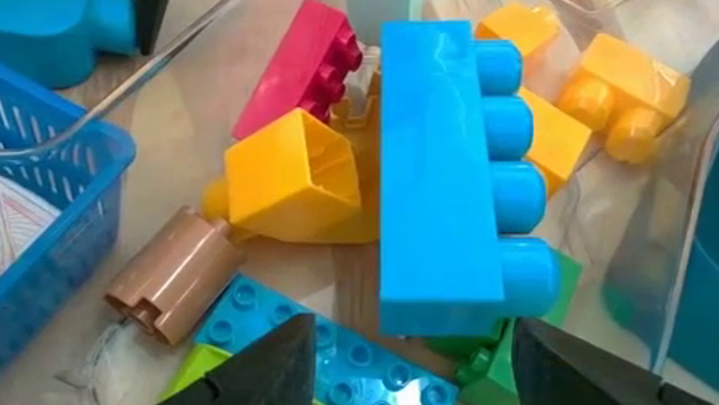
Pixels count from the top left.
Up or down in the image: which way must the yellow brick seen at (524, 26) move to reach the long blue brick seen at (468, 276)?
down
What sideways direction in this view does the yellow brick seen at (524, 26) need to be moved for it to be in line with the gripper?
left
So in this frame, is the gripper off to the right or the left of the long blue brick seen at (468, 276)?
left
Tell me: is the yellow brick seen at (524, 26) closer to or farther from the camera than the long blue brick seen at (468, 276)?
farther
